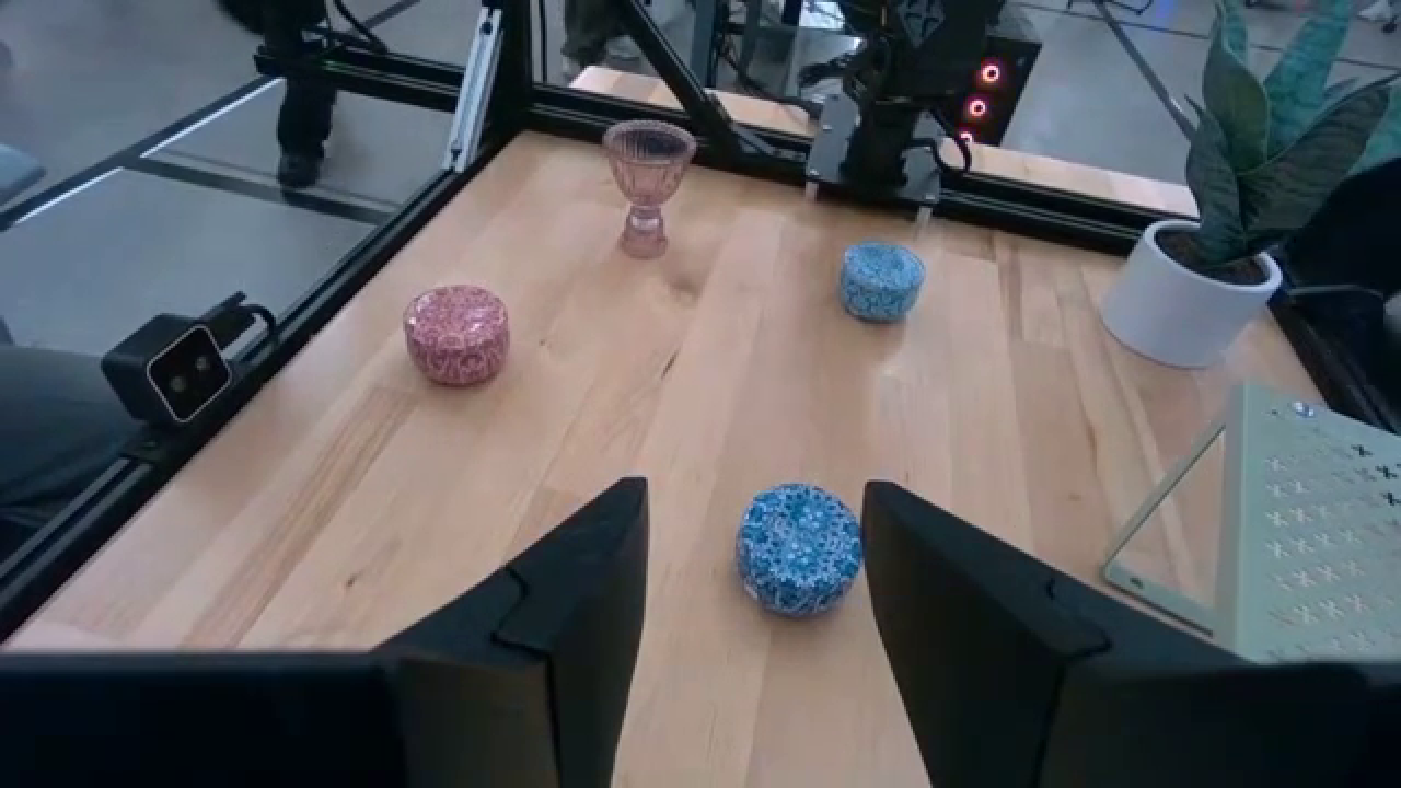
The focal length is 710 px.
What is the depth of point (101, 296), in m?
1.649
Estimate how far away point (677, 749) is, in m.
0.305
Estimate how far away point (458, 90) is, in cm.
70.9
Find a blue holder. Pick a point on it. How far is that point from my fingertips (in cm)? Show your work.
Where the fingertips would meet: at (765, 510), depth ≈ 10.9 cm
Blue holder: at (883, 270), depth ≈ 52.6 cm
Forward = object depth - fingertip depth = 52.6 - 10.9 = 41.7 cm
Right of the fingertips ≈ 12.8 cm
Down from the fingertips ≈ -10.6 cm
Straight-line distance = sqrt(forward^2 + right^2 + down^2) = sqrt(41.7^2 + 12.8^2 + (-10.6)^2) = 44.9 cm
